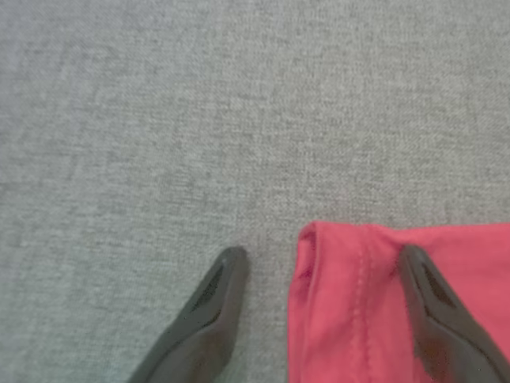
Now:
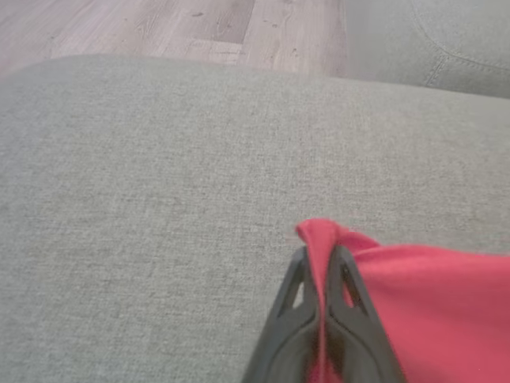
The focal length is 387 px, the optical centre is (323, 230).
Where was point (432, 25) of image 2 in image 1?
out of view
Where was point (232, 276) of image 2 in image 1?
[200, 178]
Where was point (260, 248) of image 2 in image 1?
[246, 131]
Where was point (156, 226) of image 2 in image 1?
[80, 94]
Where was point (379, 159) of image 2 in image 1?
out of view
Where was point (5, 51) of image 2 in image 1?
out of view
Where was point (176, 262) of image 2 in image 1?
[110, 153]
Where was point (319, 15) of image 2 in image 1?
out of view
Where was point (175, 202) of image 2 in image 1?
[109, 54]
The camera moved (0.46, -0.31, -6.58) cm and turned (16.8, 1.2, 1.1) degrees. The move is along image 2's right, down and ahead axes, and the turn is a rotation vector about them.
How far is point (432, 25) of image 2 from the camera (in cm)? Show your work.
Match in image 1: out of view, so can't triangulate
Depth by eye ≈ 46.6 cm
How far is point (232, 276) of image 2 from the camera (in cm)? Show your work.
Match in image 1: (200, 178)
Lens distortion: small
Without the rotation = (200, 178) rotated by (-16.8, -1.2, -1.1) degrees = (190, 295)
Disparity in x = 190 - 232 = -42 px
Pixels from centre = 190 - 323 = -133 px
Depth = (focal length · move right - pixels from centre · move ahead) / disparity = (387 · 0.46 - (-133) · (-6.58)) / (-42) = (178.02 - 875.14) / (-42) = -697.12 / (-42) = 16.6 cm
